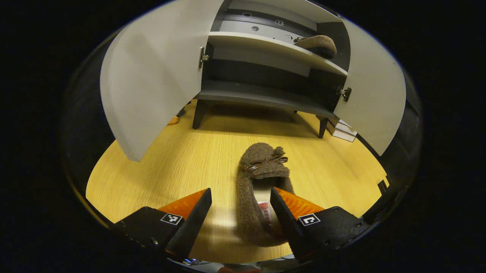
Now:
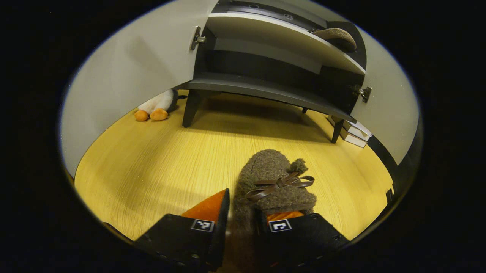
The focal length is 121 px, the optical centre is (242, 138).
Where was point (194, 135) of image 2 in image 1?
[203, 135]
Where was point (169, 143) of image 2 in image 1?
[184, 142]
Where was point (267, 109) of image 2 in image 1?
[262, 111]
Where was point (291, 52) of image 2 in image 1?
[282, 59]
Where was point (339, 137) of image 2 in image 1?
[326, 133]
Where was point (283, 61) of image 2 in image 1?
[274, 67]
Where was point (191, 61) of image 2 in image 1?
[199, 78]
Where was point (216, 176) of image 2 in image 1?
[223, 164]
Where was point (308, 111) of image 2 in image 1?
[298, 111]
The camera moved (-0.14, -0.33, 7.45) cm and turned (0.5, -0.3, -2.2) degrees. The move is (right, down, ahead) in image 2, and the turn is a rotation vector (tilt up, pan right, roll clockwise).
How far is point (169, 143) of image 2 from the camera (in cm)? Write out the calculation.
Same point in image 1: (184, 142)
Lens distortion: too large to triangulate
Estimated depth ≈ 21.5 cm
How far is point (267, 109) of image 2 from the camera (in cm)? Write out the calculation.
Same point in image 1: (262, 111)
Lens distortion: small
With the camera's turn undone = (262, 111) rotated by (-0.5, 0.3, 2.2) degrees = (264, 113)
Shift in y = 113 − 109 = 4 px, too small to triangulate
Estimated depth ≈ 44.1 cm
